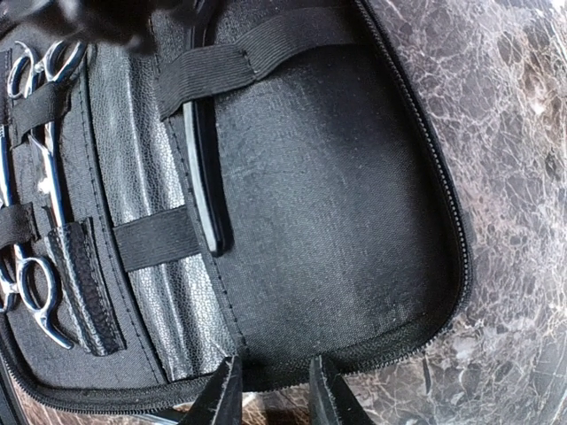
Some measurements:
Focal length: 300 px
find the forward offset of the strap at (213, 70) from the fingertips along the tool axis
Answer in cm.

Roughly 4.4 centimetres

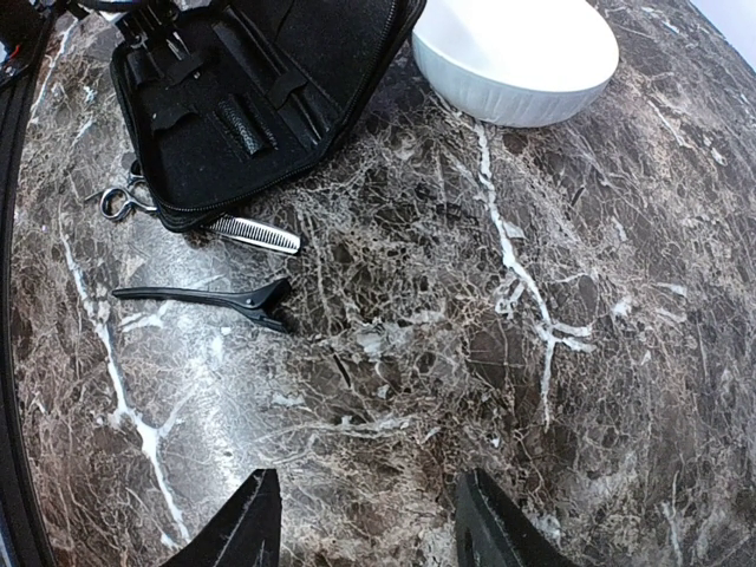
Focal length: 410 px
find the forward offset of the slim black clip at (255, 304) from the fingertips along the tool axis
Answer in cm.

Roughly 10.6 centimetres

